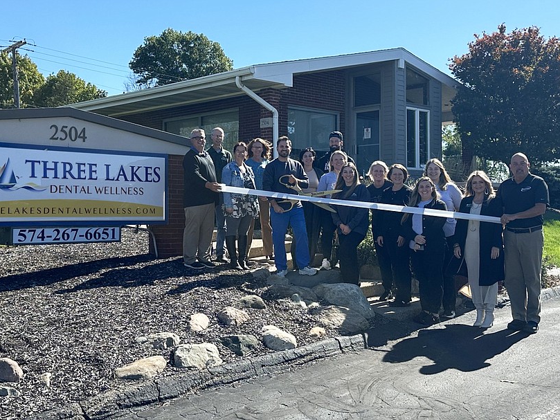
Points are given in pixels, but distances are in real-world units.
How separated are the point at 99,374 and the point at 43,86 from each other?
132 ft

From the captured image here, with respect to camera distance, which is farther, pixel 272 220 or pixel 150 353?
pixel 272 220

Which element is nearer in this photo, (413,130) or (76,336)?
(76,336)

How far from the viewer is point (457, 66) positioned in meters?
21.8

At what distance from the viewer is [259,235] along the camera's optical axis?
11177 mm

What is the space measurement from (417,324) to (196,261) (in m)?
2.91

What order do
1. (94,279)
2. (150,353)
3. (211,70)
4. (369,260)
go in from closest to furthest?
(150,353), (94,279), (369,260), (211,70)

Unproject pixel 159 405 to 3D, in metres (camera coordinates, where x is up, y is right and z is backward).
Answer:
(-1.45, -0.89, -4.92)

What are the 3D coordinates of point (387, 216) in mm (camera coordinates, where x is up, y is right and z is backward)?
(-74, 1278, -8015)

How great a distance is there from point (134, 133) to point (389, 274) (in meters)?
3.88

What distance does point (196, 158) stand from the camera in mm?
8550

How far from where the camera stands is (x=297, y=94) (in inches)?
635

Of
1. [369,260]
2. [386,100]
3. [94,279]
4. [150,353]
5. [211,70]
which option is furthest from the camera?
[211,70]

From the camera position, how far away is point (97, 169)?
28.2 feet

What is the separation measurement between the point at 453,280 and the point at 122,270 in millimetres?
4088

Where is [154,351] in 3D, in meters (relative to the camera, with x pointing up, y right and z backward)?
(-1.23, -1.09, -5.76)

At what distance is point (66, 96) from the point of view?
41.9 meters

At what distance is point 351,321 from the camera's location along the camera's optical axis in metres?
7.19

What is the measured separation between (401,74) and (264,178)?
31.5ft

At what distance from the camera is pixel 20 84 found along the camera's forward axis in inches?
1590

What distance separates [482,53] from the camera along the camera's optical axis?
21.7 m

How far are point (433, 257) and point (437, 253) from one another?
57 millimetres

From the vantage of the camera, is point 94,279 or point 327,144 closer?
point 94,279
